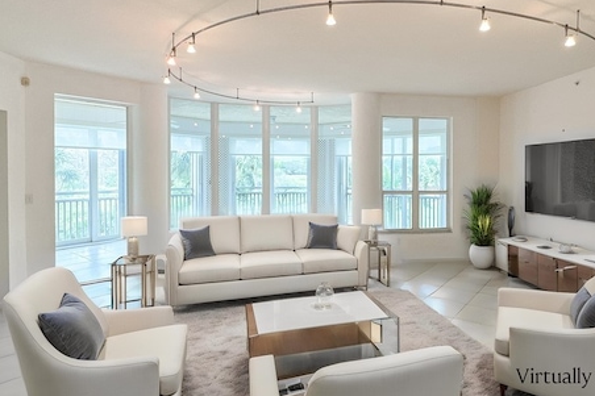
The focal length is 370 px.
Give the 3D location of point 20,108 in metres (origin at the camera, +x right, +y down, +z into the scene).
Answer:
(-3.10, -1.02, 4.54)

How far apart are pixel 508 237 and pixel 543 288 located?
1316 mm

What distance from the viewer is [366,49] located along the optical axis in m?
3.60

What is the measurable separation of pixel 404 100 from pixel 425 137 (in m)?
0.72

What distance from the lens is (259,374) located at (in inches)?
70.0

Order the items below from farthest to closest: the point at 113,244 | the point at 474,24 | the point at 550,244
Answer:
the point at 113,244, the point at 550,244, the point at 474,24

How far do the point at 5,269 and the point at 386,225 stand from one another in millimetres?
4928

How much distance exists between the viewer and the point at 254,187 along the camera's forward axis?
21.2 feet

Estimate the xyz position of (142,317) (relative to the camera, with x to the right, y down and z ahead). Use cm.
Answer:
(-107, 85, 275)

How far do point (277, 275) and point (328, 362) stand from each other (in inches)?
71.5

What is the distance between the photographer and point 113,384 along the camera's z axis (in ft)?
6.17

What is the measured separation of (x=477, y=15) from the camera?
2.68 meters

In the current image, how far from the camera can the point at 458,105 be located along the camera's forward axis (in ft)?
19.0

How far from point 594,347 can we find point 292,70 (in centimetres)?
385

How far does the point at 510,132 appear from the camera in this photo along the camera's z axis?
5.43 metres

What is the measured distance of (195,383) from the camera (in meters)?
2.68

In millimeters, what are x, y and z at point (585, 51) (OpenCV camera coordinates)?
(2920, -1483, 3413)

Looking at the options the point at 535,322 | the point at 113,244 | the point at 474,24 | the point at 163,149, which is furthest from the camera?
the point at 113,244

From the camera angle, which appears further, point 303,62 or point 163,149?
point 163,149

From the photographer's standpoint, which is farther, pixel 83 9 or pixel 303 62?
pixel 303 62

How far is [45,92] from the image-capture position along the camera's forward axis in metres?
4.74

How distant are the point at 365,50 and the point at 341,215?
11.4ft

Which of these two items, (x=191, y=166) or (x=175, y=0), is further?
(x=191, y=166)
